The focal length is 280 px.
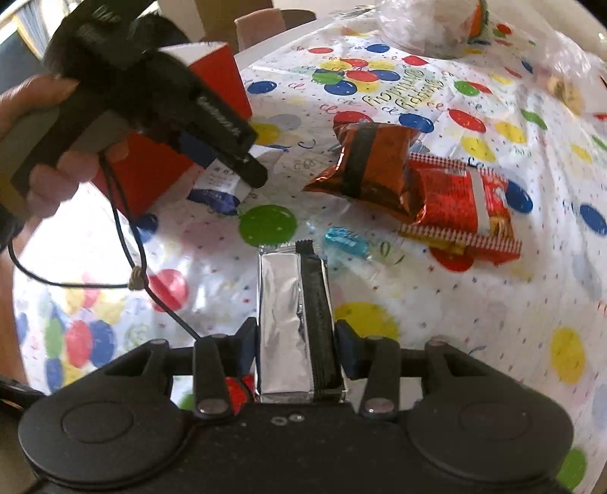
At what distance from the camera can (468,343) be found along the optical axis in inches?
5.99

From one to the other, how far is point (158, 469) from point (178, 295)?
0.181 m

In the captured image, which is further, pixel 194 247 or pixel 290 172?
pixel 290 172

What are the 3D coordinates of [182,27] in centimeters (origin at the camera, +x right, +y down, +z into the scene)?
(-78.0, -156.0, 131.9)

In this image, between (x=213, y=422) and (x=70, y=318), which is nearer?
(x=213, y=422)

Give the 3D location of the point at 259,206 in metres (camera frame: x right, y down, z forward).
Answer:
(-0.032, -0.043, 0.234)

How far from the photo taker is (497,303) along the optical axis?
16.0 centimetres

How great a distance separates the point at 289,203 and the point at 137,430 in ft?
0.675

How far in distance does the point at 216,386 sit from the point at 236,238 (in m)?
0.167

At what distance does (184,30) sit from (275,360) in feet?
7.050

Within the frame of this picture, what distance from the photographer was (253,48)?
468mm

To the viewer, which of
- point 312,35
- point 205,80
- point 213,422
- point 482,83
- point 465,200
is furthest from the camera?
point 312,35

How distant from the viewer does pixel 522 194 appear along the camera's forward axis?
0.646ft

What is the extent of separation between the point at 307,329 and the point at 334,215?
120 millimetres

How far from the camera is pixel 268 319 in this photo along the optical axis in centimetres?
12.1

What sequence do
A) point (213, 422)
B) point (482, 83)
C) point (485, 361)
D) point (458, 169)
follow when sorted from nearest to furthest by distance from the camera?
point (213, 422), point (485, 361), point (458, 169), point (482, 83)

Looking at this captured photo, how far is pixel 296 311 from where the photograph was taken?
0.403ft

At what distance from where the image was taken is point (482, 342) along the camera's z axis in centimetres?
15.0

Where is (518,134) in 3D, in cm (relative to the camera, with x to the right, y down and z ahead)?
(26.4, -14.8, 23.6)

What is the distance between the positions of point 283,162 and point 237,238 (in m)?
0.090

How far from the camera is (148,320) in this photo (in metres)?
0.196

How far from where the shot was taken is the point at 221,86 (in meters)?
0.253
